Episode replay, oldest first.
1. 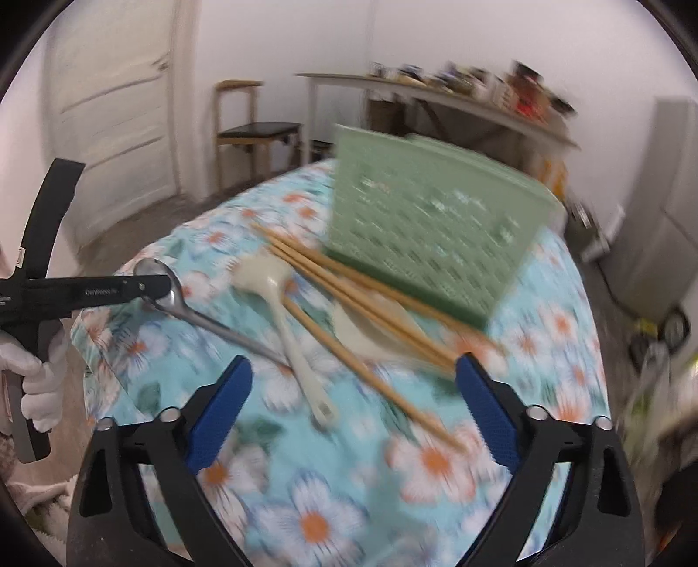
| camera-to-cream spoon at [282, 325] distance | 206mm |
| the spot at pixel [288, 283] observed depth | 240mm |
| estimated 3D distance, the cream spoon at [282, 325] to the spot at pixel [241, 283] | 63mm |
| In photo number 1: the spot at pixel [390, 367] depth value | 197mm |
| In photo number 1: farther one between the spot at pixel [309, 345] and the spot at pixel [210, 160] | the spot at pixel [210, 160] |
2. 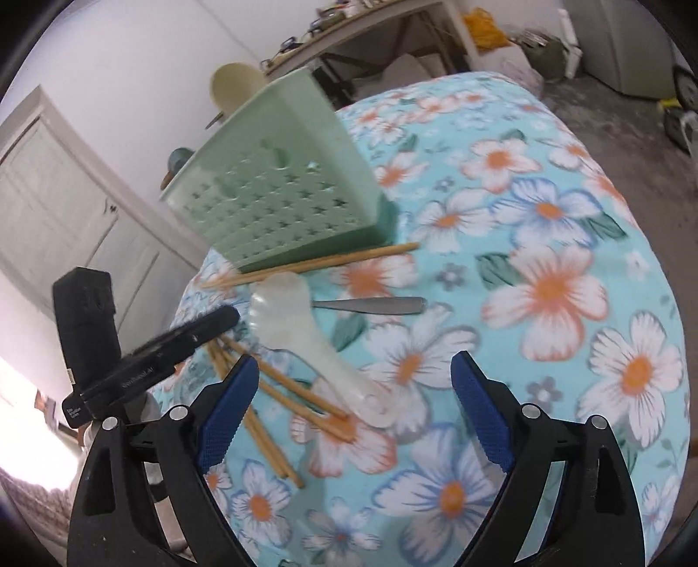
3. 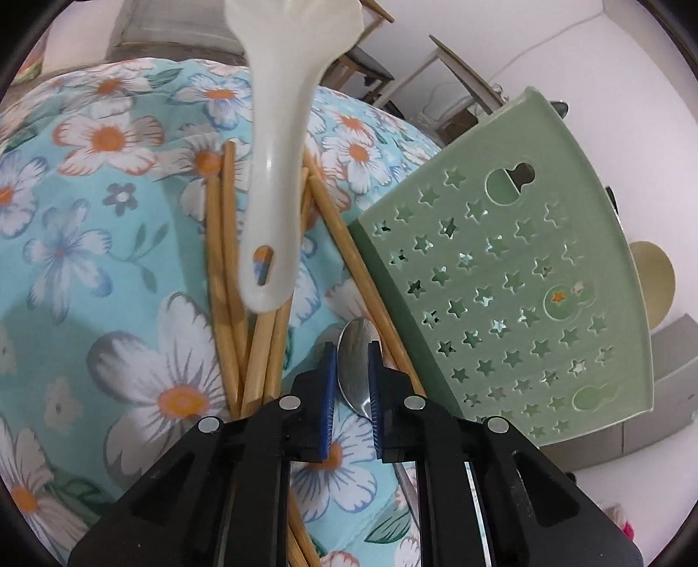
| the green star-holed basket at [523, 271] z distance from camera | 103mm |
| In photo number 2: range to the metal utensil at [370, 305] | 174mm |
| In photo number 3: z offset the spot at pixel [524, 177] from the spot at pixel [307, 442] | 27mm |
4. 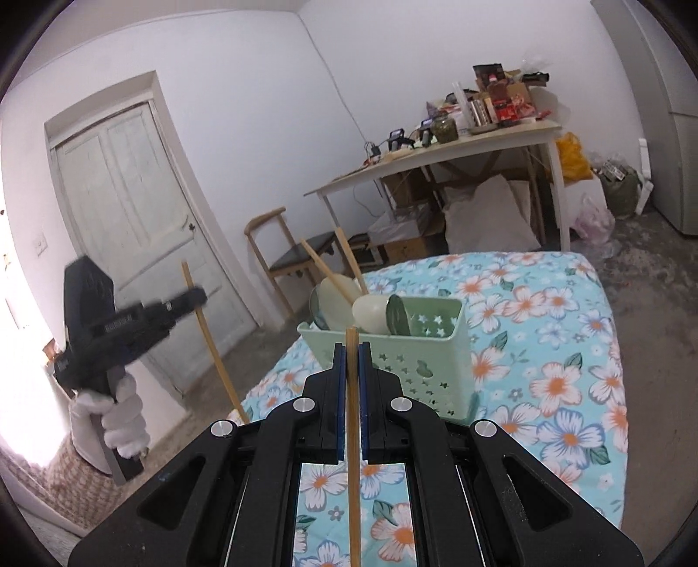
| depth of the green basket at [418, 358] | 222mm |
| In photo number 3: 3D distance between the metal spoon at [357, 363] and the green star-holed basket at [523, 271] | 87mm |
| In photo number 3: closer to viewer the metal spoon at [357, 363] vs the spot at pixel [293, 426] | the spot at pixel [293, 426] |
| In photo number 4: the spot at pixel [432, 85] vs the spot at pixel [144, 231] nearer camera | the spot at pixel [144, 231] |
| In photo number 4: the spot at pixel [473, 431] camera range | 62mm |
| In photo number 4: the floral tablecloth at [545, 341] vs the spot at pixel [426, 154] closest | the floral tablecloth at [545, 341] |
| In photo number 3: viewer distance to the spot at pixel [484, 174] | 102mm |
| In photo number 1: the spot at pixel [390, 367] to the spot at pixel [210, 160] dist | 1629mm |
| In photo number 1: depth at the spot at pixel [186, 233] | 279mm |
